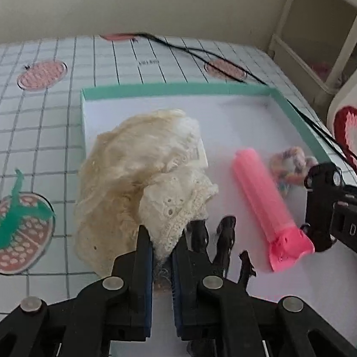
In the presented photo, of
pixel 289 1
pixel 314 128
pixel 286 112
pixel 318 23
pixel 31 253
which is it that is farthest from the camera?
pixel 318 23

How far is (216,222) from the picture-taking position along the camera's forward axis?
0.205 meters

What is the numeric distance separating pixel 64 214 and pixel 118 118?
4.42 inches

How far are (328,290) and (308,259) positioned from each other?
36 millimetres

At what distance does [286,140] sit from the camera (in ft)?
0.934

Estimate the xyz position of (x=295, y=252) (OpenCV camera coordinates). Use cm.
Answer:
(8.3, 5.2, 16.8)

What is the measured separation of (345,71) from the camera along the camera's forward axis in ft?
1.174

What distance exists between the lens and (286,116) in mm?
289

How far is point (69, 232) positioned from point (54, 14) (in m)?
0.424

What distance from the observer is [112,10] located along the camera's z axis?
15.95 inches

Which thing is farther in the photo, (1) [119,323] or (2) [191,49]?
(2) [191,49]

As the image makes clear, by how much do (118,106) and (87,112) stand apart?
0.032 meters

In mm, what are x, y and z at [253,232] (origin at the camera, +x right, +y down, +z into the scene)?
(62, 44, 205)

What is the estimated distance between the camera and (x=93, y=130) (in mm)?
234

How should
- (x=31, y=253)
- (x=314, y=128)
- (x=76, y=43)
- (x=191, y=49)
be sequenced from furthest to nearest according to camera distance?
(x=191, y=49)
(x=76, y=43)
(x=314, y=128)
(x=31, y=253)

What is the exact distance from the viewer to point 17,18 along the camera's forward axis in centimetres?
35.2

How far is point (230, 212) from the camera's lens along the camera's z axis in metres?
0.213

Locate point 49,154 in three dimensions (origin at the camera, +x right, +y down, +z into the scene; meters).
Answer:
(-0.116, -0.021, 0.216)

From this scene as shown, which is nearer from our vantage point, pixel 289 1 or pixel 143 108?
pixel 143 108

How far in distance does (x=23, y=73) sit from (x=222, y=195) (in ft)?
0.952

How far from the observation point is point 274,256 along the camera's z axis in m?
0.184

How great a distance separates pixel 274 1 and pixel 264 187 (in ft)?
1.563

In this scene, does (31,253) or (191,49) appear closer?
(31,253)
